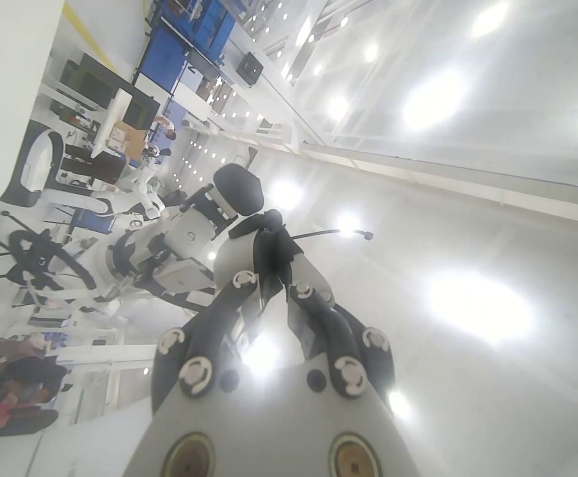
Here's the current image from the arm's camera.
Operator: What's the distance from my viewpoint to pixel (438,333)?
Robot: ~348.7 centimeters
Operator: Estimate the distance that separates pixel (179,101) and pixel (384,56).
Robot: ~529.4 centimeters
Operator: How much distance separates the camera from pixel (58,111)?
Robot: ~211.2 centimeters
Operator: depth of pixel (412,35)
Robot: ~439.6 centimeters
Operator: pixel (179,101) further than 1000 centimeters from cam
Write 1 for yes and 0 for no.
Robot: 0
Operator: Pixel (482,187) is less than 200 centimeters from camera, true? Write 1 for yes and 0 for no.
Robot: 0
